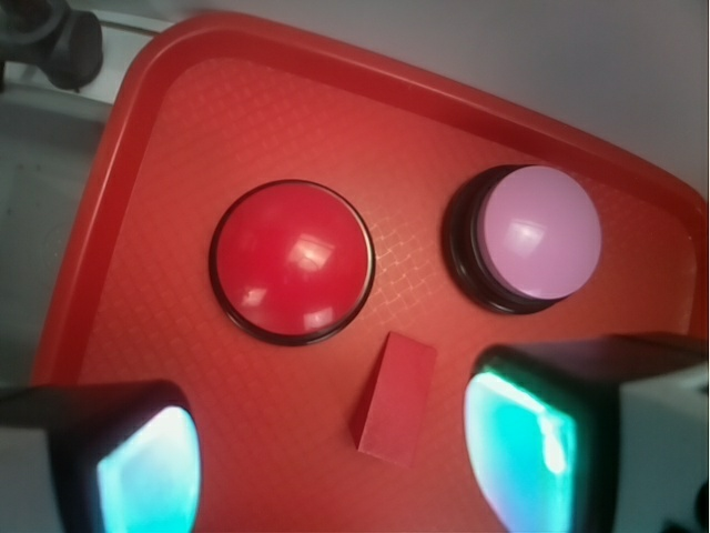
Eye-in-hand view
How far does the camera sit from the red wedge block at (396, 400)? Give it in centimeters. around 18.8 cm
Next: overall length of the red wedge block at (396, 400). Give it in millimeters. around 62 mm
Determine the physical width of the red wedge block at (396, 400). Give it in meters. around 0.033 m
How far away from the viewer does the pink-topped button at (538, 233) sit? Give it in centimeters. around 18.5 cm
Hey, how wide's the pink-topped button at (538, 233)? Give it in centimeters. around 8.2 cm
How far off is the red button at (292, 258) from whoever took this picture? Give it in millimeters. around 166 mm
